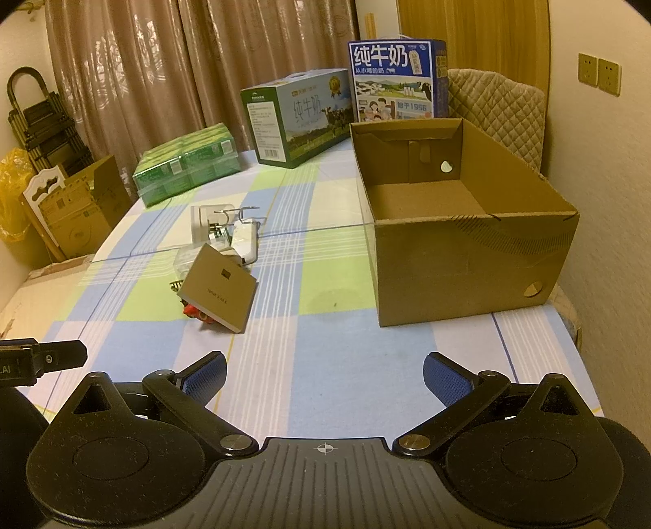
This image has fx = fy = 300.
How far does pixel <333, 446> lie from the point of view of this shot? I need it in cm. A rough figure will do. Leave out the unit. 6
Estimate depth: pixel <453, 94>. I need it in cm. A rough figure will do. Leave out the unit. 65
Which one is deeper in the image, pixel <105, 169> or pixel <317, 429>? pixel <105, 169>
